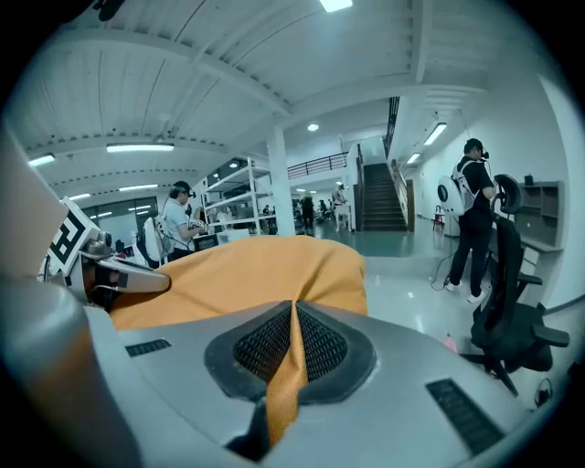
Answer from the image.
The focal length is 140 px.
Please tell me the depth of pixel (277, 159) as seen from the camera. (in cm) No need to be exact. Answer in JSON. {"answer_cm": 220}
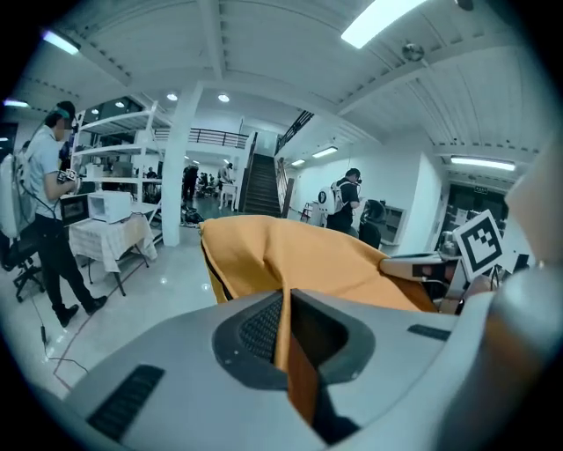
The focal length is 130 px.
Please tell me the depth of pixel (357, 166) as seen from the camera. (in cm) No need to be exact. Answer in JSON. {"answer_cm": 289}
